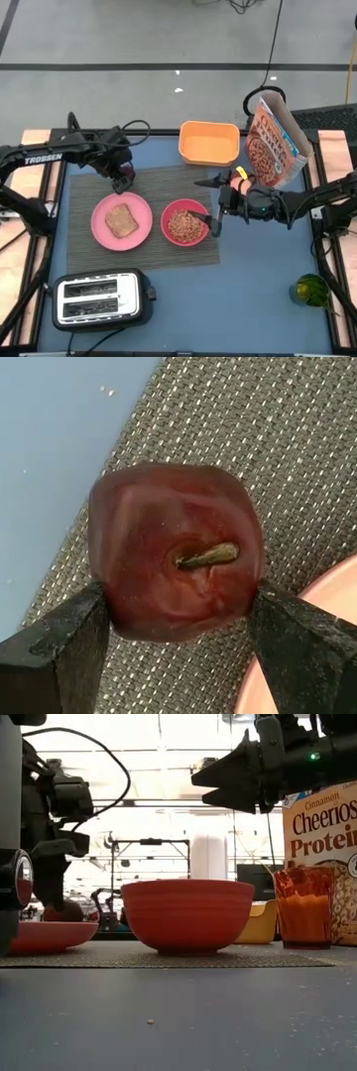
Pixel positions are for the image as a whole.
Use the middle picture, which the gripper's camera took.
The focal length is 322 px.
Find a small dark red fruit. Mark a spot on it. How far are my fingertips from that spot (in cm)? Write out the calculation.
Where the fingertips would meet: at (184, 595), depth ≈ 11.0 cm
Small dark red fruit: at (175, 550), depth ≈ 8.8 cm
Ahead = object depth - fingertip depth = 8.8 - 11.0 = -2.2 cm
Right of the fingertips ≈ -0.4 cm
Down from the fingertips ≈ -1.6 cm
Total distance = sqrt(ahead^2 + right^2 + down^2) = sqrt((-2.2)^2 + (-0.4)^2 + (-1.6)^2) = 2.7 cm
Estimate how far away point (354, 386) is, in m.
0.148
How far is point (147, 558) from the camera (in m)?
0.087
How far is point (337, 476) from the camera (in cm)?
14.9
